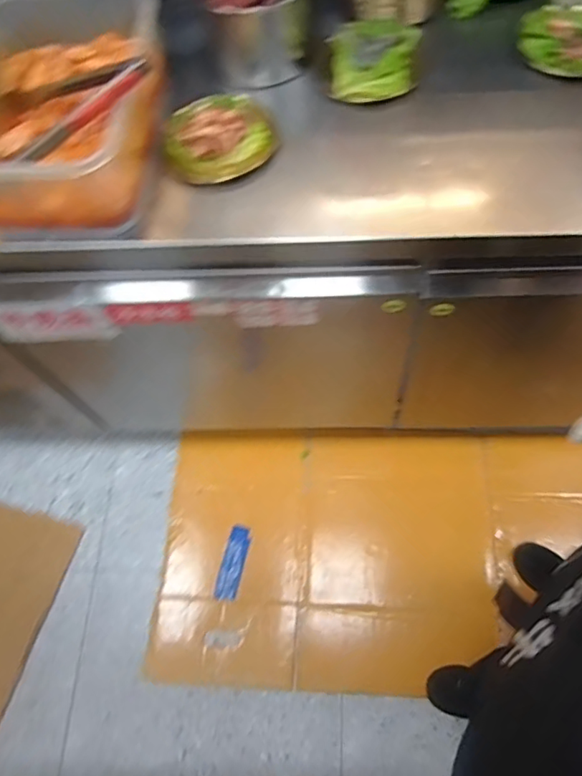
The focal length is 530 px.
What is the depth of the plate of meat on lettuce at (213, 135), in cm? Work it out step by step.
Edge pixels: (163, 140), (278, 140)
Real span ~ 16.6 cm
Span in pixels = 278 - 163 = 115 px
Depth = focal length * real span / span in pixels = 530 * 16.6 / 115 = 76.5 cm
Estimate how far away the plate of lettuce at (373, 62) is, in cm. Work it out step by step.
Edge pixels: (326, 42), (420, 42)
Real span ~ 14.3 cm
Span in pixels = 420 - 326 = 94 px
Depth = focal length * real span / span in pixels = 530 * 14.3 / 94 = 80.6 cm
